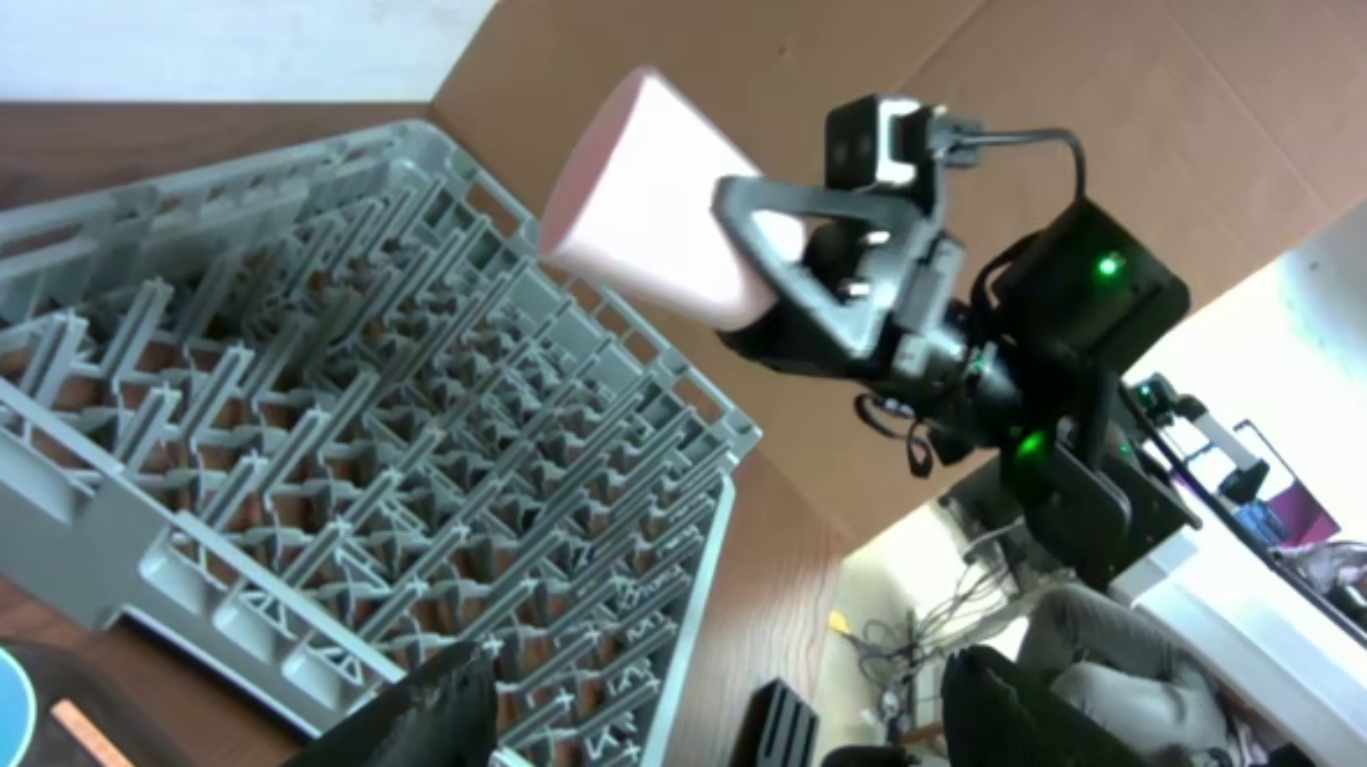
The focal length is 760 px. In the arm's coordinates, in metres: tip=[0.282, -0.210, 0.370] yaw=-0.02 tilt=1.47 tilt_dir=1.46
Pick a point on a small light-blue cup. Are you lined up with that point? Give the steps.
Small light-blue cup: at (8, 696)
Spot straight below the gripper: below the image
Error right in the image ≈ -0.088 m
Error up in the image ≈ 0.107 m
Image right, in the arm's axes = (cos(yaw), sin(yaw)) = (cos(-0.02), sin(-0.02)) = (1.000, -0.020)
Image up, in the arm's axes = (-sin(yaw), cos(yaw)) = (0.020, 1.000)
Move = error right × image right + error up × image up = -0.088 × (1.000, -0.020) + 0.107 × (0.020, 1.000) = (-0.086, 0.109) m
Target = tip + move = (0.282, -0.210) + (-0.086, 0.109) = (0.196, -0.101) m
Distance to move = √((-0.086)² + 0.109²) = 0.139 m
Lined up (within 0.02 m)? 0.139 ≥ 0.02, so no
